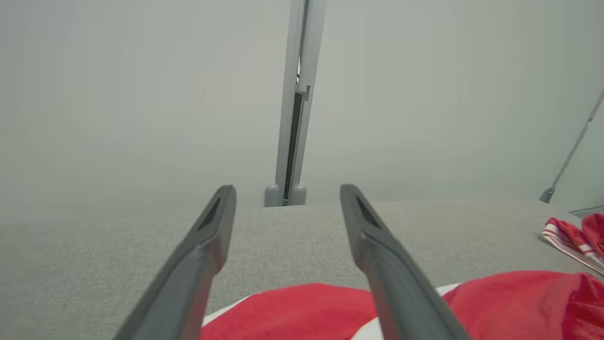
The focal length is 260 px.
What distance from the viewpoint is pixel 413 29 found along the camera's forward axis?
2.091 ft

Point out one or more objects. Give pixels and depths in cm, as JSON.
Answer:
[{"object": "garment", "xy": [294, 319], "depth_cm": 19.3}]

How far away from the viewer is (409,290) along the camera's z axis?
0.064 metres

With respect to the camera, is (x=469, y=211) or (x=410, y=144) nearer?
(x=469, y=211)

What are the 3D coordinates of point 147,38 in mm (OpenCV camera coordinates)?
(-304, -260, 511)

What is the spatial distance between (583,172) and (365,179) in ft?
3.150

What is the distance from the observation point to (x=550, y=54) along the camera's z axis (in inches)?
30.15

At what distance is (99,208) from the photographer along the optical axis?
625 mm

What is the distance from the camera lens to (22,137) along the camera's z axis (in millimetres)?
516

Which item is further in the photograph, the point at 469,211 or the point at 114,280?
the point at 469,211

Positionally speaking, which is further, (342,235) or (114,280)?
(342,235)

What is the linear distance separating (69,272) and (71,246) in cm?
4.8

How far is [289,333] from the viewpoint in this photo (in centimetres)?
18.4

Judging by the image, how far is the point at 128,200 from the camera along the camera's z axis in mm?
639

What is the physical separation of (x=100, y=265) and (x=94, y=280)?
0.023m

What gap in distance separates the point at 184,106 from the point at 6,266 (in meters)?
0.419

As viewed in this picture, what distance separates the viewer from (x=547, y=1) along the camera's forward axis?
27.24 inches

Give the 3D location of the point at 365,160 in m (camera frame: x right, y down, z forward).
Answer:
(0.182, -0.028, 0.767)
